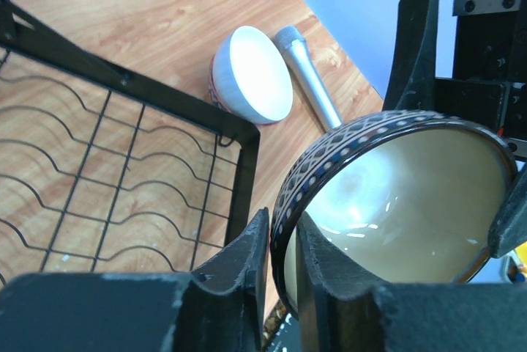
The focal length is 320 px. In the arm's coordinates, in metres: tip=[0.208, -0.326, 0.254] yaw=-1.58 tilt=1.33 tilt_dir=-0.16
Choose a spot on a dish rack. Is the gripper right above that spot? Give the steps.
Dish rack: pixel (113, 164)
Where the gripper would land: (170, 268)
Gap right in the image ~ -0.074 m
Gap up in the image ~ 0.100 m
Image right, in the arm's axes = (cos(yaw), sin(yaw)) = (cos(-1.58), sin(-1.58)) = (-0.009, -1.000)
Image up, in the arm's axes = (-sin(yaw), cos(yaw)) = (1.000, -0.009)
Move = gap right * image right + gap up * image up = -0.074 * (-0.009, -1.000) + 0.100 * (1.000, -0.009) = (0.101, 0.073) m
Target = tip + move = (0.208, -0.326) + (0.101, 0.073) = (0.309, -0.253) m
Distance to move = sqrt(0.101**2 + 0.073**2) = 0.125 m
Lined up (within 0.02 m)? 0.125 >= 0.02, so no
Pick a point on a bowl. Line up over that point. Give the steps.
Bowl: pixel (251, 88)
Where the gripper would land: (170, 268)
Gap right in the image ~ 0.044 m
Gap up in the image ~ 0.195 m
Image right, in the arm's axes = (cos(yaw), sin(yaw)) = (cos(-1.58), sin(-1.58)) = (-0.009, -1.000)
Image up, in the arm's axes = (-sin(yaw), cos(yaw)) = (1.000, -0.009)
Move = gap right * image right + gap up * image up = 0.044 * (-0.009, -1.000) + 0.195 * (1.000, -0.009) = (0.195, -0.046) m
Target = tip + move = (0.208, -0.326) + (0.195, -0.046) = (0.403, -0.372) m
Distance to move = sqrt(0.195**2 + (-0.046)**2) = 0.200 m
Lined up before moving (within 0.02 m)? 0.200 >= 0.02, so no
